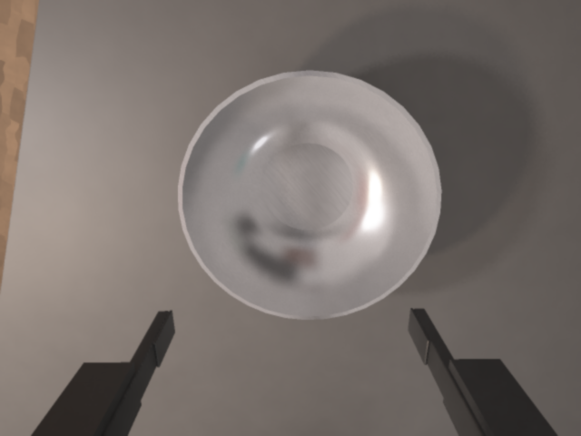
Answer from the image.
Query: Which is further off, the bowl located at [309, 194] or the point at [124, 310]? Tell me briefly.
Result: The point at [124, 310] is deeper.
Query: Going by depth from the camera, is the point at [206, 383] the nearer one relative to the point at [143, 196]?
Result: No
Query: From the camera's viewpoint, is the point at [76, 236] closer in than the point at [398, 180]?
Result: No
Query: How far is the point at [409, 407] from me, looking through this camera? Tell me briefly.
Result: About 15.1 inches.
